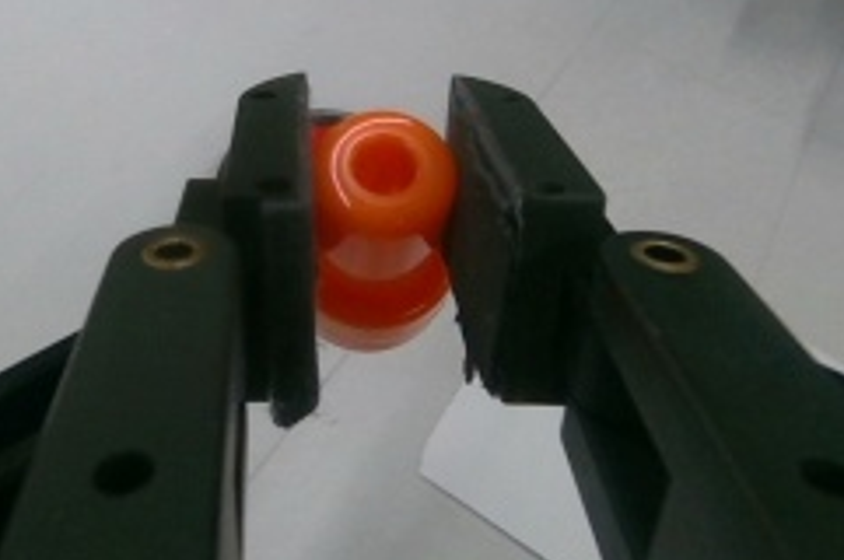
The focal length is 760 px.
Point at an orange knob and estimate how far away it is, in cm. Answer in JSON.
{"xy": [383, 162], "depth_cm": 10.6}
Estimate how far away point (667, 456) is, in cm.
6.3
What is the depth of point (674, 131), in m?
0.283
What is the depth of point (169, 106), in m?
0.261
